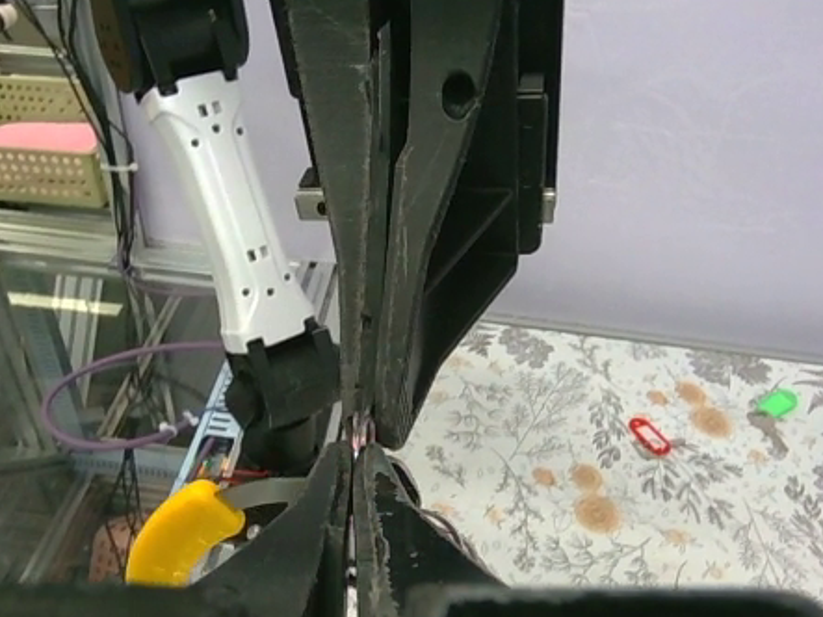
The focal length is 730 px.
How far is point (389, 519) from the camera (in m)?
0.100
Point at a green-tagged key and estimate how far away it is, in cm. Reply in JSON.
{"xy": [775, 404], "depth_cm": 73.5}
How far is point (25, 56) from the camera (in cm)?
127.0
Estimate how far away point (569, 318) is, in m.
0.886
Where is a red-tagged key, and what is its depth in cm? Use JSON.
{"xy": [656, 443], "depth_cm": 68.9}
